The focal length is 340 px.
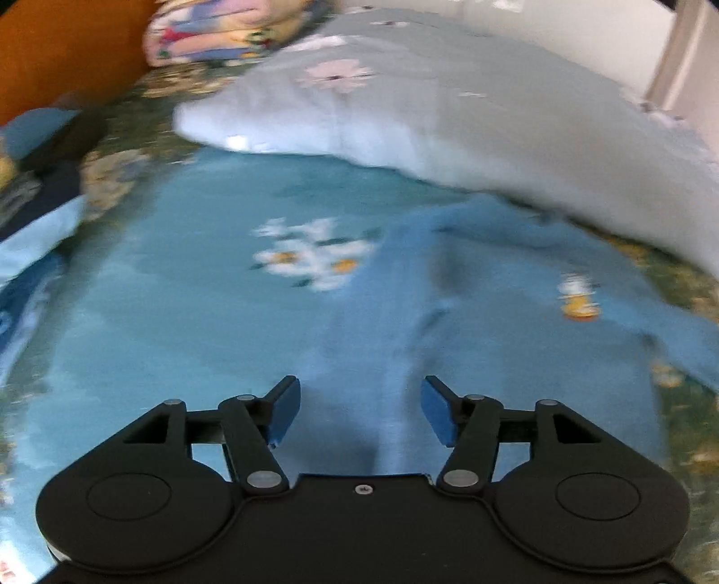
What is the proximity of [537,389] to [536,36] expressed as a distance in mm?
1610

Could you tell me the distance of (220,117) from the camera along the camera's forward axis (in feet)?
1.286

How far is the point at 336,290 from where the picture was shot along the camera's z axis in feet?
1.037

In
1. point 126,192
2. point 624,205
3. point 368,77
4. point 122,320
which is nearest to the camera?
point 122,320

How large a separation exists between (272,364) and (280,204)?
19.9cm

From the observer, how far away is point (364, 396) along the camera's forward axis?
10.29 inches

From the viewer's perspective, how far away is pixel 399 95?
16.60 inches

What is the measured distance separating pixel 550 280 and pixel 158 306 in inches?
16.31

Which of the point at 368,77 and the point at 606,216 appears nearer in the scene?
the point at 606,216

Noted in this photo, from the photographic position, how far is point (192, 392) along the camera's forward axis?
10.00 inches

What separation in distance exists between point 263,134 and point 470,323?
350mm

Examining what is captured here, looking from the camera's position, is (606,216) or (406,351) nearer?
(406,351)

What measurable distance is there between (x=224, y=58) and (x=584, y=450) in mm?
1018

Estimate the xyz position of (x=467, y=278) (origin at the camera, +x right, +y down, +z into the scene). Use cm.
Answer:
(10.1, -2.3, 32.5)

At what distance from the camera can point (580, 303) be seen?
0.302 metres

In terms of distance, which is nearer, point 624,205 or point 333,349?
point 333,349

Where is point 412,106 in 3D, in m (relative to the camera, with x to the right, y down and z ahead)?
(0.064, -0.267, 0.404)

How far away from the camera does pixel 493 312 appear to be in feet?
1.000

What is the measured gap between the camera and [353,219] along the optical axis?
1.204 feet

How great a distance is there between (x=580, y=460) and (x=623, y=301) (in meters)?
0.331

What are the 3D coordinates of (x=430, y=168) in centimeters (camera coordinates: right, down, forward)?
(7.8, -16.3, 38.5)

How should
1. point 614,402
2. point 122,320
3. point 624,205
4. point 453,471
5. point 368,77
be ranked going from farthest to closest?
point 368,77
point 624,205
point 122,320
point 614,402
point 453,471

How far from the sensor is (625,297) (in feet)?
0.960
